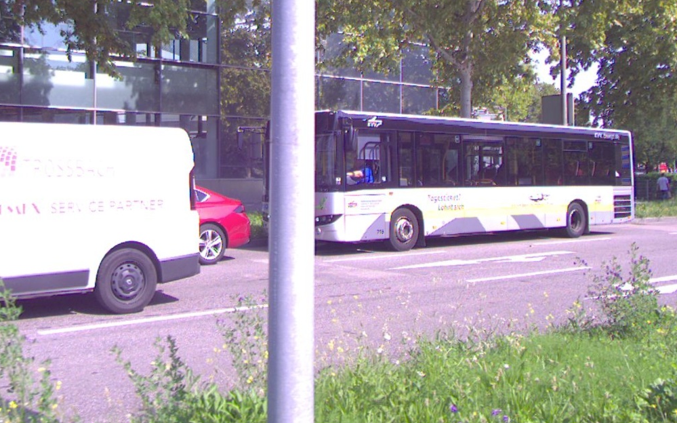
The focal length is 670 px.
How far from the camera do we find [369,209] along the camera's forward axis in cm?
1315

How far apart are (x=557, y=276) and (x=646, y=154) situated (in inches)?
2196

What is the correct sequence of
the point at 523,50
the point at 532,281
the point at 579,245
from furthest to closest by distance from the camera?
1. the point at 523,50
2. the point at 579,245
3. the point at 532,281

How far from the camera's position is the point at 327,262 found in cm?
1121

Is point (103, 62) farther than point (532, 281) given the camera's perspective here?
Yes

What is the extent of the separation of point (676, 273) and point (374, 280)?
14.9 feet

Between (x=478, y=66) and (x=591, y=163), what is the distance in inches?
181

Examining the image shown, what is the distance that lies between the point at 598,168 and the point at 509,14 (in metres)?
7.62

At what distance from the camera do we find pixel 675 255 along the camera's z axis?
13.0 metres

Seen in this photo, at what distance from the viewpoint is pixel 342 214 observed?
12726mm

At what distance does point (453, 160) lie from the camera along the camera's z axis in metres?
18.5

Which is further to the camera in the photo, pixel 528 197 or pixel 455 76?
pixel 455 76

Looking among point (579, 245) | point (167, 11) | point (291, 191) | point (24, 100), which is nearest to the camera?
point (291, 191)

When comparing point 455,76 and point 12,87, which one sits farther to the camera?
point 12,87

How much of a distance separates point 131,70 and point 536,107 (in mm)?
18402

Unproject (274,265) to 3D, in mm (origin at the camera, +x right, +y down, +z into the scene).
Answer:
(-1030, 825, 10695)

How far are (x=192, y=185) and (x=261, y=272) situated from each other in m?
2.68

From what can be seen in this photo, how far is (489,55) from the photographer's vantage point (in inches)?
819

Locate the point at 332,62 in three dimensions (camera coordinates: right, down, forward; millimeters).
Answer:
(-193, -3886, 18156)

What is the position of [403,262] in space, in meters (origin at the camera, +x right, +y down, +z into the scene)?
(1.00, 0.78, 11.14)

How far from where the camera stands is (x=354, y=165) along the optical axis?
533 inches

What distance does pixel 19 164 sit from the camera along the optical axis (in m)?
6.08

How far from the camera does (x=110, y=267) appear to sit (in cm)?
662
